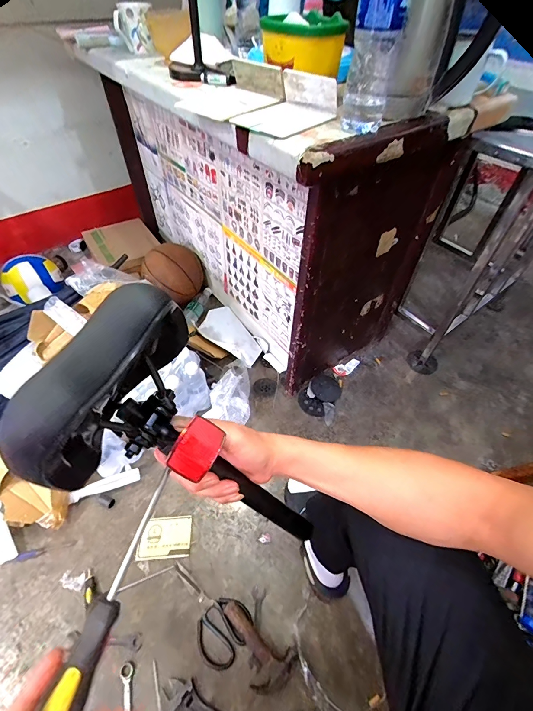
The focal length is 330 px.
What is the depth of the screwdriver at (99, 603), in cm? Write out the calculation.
Edges: (165, 470), (76, 710)
True size across the line of sight ≈ 20.8 cm
Size in the image = √((165 - 76)² + (710 - 470)²) = 256 px
Distance from the camera = focal length · true size / size in the image = 330 · 20.8 / 256 = 26.8 cm
